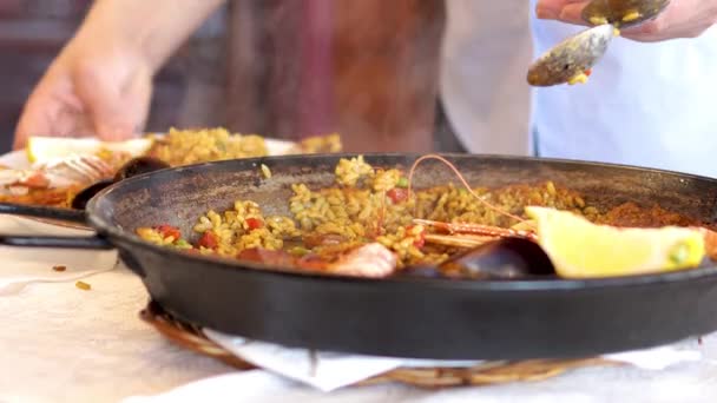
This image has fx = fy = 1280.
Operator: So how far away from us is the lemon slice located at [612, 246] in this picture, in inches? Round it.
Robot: ~23in.
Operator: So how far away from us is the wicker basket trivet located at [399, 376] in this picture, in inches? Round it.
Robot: ~23in.
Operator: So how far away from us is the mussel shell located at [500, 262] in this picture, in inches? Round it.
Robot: ~24in.
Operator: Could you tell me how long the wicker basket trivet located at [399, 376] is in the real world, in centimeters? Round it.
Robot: ~22cm.
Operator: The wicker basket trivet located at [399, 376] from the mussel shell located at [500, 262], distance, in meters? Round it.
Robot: ~0.07m.
